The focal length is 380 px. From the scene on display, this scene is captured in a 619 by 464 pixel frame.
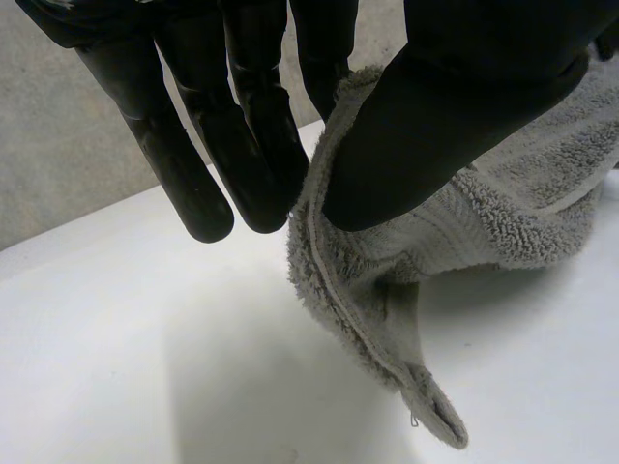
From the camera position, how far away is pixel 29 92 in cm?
53.4

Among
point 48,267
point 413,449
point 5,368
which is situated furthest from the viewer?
point 48,267

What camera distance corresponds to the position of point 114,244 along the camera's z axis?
19.85 inches

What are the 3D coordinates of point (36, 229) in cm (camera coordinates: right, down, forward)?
(-43.5, -0.9, 59.7)

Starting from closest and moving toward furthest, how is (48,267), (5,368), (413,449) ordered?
(413,449) → (5,368) → (48,267)

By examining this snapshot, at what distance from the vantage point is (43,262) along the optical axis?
1.685 ft

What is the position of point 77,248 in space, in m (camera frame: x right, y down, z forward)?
(-0.321, 0.019, 0.520)

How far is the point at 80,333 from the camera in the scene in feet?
1.190

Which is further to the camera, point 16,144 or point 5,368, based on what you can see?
point 16,144

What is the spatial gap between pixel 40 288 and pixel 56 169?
21.6cm

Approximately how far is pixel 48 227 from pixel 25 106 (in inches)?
7.25

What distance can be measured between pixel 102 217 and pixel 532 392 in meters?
0.602

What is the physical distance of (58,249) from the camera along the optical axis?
0.533 m

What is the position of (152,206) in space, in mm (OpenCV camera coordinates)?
(-239, -44, 573)

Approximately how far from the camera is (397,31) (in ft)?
2.376

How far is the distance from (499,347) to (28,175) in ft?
2.163

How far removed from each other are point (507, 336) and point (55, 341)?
39.1 cm

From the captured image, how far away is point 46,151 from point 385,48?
0.610 m

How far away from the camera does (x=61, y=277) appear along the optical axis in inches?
18.35

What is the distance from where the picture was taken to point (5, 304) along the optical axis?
0.447 metres

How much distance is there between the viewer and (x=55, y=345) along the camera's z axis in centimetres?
36.0

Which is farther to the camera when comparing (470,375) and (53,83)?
(53,83)

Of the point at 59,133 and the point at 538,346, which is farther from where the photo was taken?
the point at 59,133
